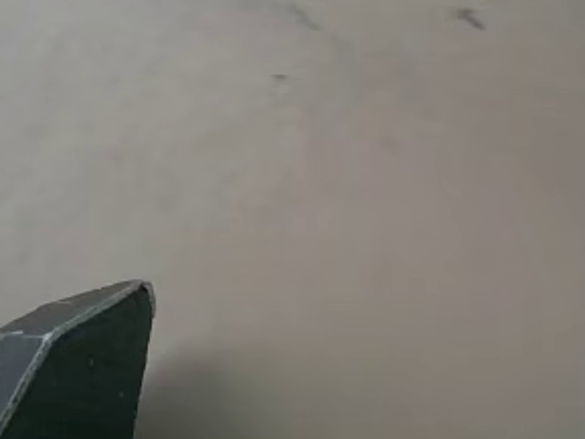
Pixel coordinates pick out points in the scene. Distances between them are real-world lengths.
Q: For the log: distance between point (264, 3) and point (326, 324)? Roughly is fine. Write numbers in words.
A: Nine centimetres.
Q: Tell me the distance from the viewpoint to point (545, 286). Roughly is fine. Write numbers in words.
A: Twelve centimetres.
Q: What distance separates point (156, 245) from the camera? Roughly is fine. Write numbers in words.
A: Twelve centimetres.
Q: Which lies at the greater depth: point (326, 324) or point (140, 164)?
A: Point (140, 164).
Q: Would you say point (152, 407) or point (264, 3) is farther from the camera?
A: Point (264, 3).
